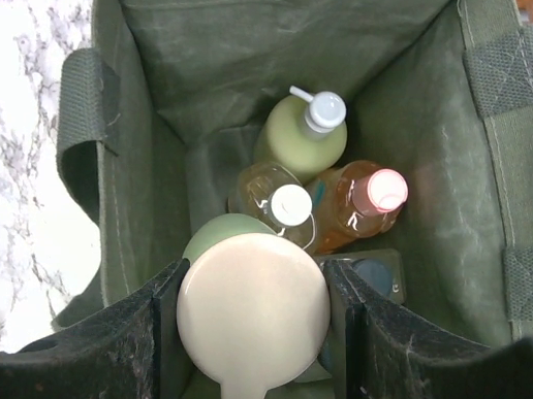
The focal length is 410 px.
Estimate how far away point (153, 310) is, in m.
0.10
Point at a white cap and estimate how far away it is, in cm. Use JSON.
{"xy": [290, 203], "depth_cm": 29.3}
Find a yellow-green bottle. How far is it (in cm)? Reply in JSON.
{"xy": [302, 138], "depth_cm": 35.8}
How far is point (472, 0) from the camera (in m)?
0.22
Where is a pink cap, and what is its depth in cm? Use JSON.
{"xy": [377, 193], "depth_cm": 28.5}
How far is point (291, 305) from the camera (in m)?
0.12
